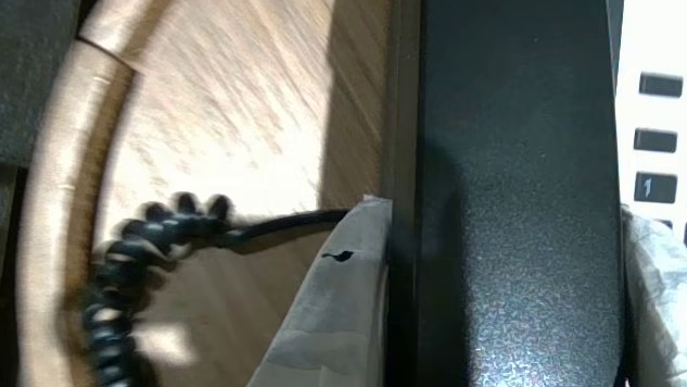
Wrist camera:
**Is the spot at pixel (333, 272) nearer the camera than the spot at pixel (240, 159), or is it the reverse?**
the spot at pixel (333, 272)

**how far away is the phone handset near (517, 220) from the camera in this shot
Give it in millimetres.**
around 96 millimetres

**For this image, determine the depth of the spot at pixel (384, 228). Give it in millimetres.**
around 108 millimetres

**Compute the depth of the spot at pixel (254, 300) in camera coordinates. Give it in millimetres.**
around 245 millimetres

